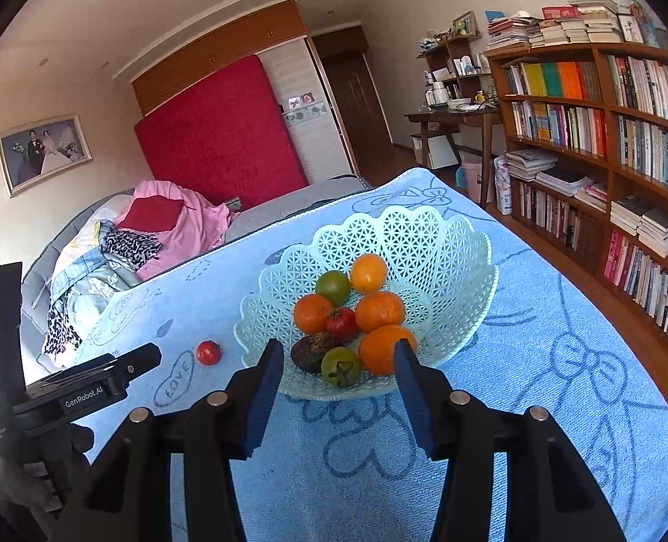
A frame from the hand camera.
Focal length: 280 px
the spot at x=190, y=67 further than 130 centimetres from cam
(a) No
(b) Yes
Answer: (b) Yes
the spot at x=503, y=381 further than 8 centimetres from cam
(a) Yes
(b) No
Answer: (a) Yes
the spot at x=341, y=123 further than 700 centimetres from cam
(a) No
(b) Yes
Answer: (a) No
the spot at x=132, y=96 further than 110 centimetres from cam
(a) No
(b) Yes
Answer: (b) Yes
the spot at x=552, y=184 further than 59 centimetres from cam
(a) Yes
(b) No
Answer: (a) Yes
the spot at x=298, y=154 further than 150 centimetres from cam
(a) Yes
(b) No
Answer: (a) Yes
